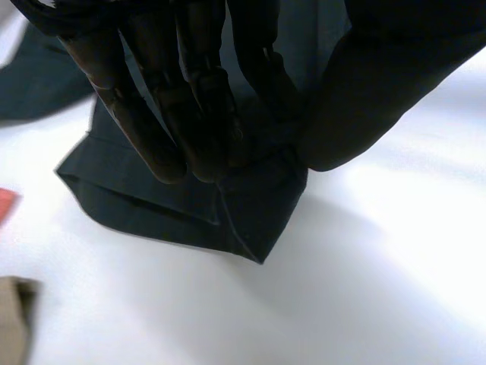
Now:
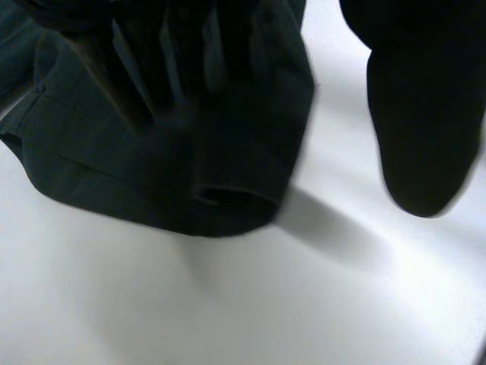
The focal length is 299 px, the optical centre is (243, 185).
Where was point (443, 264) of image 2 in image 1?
out of view
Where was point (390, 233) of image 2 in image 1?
out of view
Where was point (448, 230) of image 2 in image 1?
out of view
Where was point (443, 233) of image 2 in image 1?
out of view
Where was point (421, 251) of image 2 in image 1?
out of view
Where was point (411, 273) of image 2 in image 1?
out of view
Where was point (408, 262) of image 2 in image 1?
out of view
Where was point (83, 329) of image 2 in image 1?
out of view
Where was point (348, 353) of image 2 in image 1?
out of view
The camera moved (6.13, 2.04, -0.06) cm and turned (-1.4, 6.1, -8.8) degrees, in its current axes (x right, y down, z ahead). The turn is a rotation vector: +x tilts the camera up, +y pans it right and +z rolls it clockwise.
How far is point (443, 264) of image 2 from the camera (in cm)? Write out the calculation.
Match in image 1: out of view, so can't triangulate
Estimated depth ≈ 25.9 cm
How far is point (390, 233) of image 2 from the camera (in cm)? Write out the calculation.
Match in image 1: out of view, so can't triangulate
Estimated depth ≈ 27.1 cm
